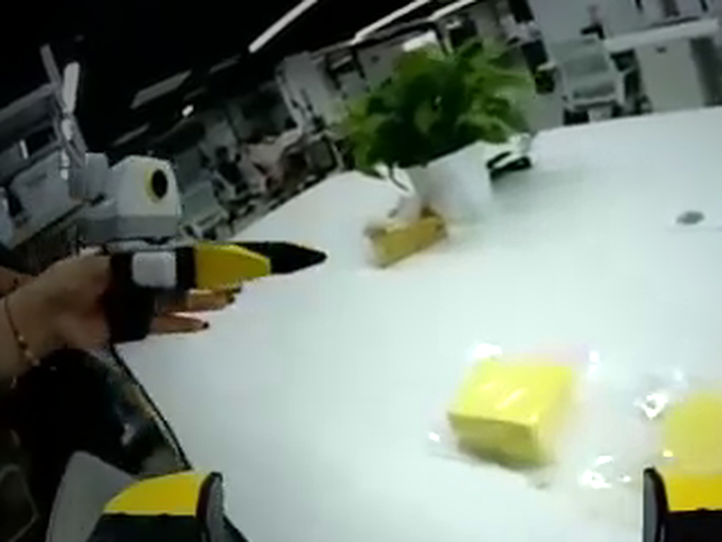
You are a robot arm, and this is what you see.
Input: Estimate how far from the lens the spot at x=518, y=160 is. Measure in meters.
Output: ~0.980 m
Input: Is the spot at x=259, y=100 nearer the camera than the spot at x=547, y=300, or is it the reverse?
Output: The spot at x=547, y=300
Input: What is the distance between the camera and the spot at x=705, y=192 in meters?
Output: ~0.536 m
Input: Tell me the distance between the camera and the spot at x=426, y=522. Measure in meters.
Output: ~0.320 m
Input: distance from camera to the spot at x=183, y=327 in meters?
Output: ~0.372 m
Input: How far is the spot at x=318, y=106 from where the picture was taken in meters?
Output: ~5.477 m
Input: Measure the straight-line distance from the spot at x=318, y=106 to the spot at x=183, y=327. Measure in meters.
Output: ~5.501 m
